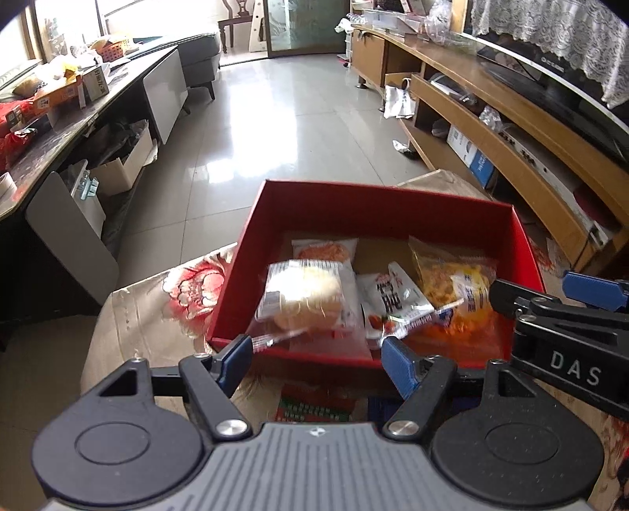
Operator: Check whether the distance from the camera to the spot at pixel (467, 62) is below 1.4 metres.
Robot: Yes
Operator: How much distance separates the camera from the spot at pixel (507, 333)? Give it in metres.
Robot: 0.242 metres
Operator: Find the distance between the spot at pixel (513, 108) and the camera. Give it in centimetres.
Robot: 36.4 centimetres
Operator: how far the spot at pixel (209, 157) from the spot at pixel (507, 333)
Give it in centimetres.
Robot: 101.8 centimetres
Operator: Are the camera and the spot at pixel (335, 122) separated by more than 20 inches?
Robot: Yes
